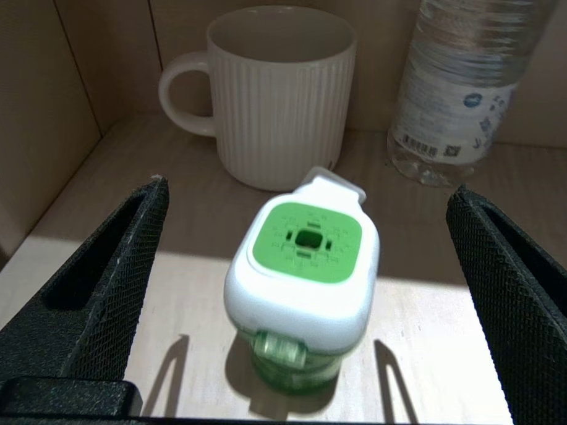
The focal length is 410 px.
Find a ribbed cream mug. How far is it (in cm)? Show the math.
Location: (288, 36)
Endpoints: (160, 78), (346, 108)
Apparent size = sqrt((346 - 160)^2 + (108 - 78)^2) = 188 px
Actual size ≈ 12.0 cm
Depth = focal length * actual size / apparent size = 410 * 12.0 / 188 = 26.2 cm
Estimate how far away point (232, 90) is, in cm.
24.0
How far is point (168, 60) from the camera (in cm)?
31.4
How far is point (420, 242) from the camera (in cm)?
24.9
